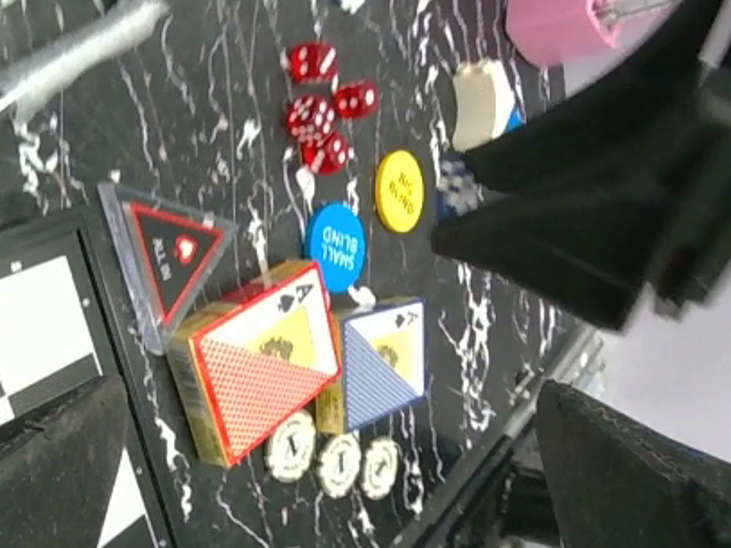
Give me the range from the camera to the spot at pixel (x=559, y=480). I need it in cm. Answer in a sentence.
From where the picture was taken, the spot at pixel (x=559, y=480) is about 13.3 centimetres away.
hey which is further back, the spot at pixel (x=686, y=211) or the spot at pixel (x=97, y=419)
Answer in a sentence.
Of the spot at pixel (x=686, y=211) and the spot at pixel (x=97, y=419), the one sitting further away is the spot at pixel (x=686, y=211).
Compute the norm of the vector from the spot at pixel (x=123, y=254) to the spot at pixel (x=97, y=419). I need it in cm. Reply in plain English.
Straight-line distance, the spot at pixel (x=123, y=254) to the spot at pixel (x=97, y=419): 16.1 centimetres.
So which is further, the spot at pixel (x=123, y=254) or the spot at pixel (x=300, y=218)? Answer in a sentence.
Comparing how far the spot at pixel (x=123, y=254) and the spot at pixel (x=300, y=218) are from the camera, the farther is the spot at pixel (x=300, y=218).
